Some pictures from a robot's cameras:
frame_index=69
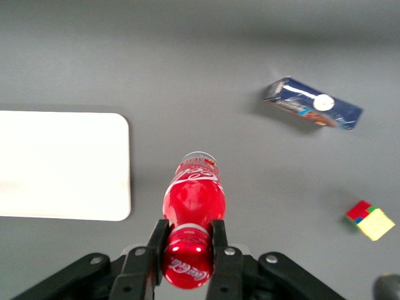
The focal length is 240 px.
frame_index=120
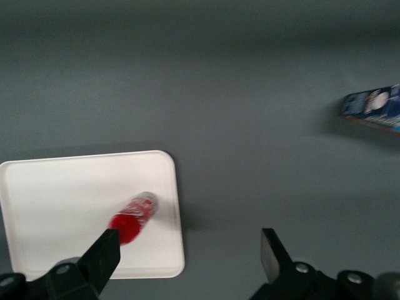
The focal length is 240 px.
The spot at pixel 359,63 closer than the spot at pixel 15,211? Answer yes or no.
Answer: yes
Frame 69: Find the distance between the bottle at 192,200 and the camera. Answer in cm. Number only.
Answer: 16.5
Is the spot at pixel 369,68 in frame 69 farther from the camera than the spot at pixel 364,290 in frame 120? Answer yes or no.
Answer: yes
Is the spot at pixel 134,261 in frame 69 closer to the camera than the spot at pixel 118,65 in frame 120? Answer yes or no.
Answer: yes
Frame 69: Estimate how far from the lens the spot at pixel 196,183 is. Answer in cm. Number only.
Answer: 18.0
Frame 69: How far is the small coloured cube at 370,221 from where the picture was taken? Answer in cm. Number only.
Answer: 52.7
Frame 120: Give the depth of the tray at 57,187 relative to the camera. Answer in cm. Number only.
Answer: 48.8
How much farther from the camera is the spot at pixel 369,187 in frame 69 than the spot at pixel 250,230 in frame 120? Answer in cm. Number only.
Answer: 10.2
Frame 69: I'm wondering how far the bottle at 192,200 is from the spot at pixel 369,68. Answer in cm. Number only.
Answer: 57.4
